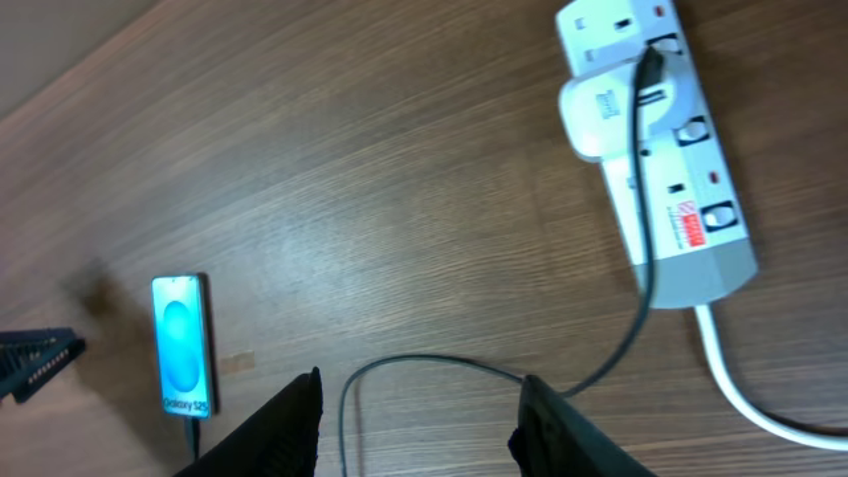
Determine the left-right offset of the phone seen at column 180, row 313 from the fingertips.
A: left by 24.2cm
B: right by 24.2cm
A: left by 24.2cm
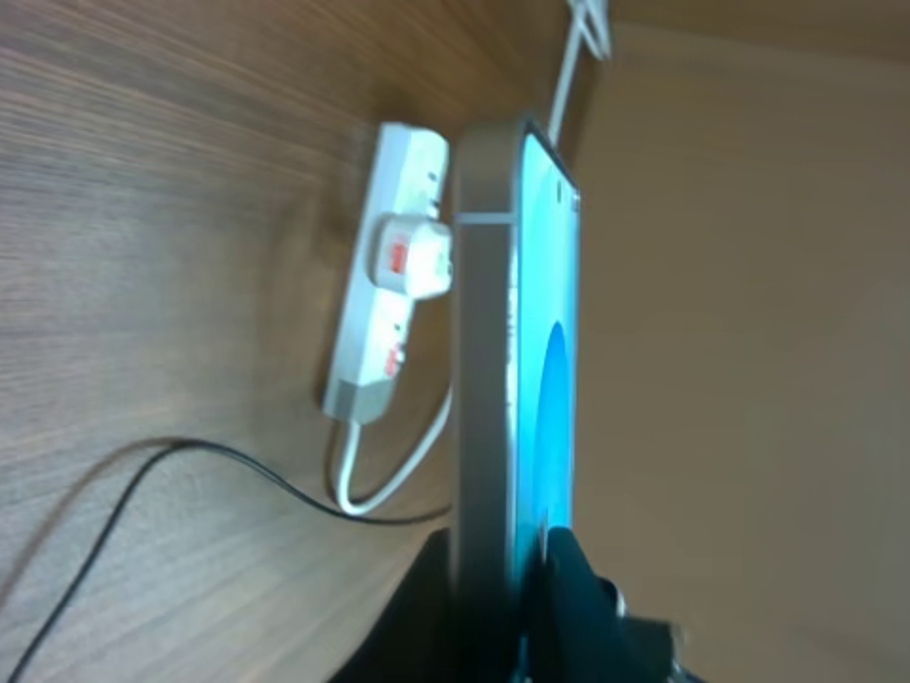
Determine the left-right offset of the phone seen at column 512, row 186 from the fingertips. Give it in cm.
right by 0.2cm
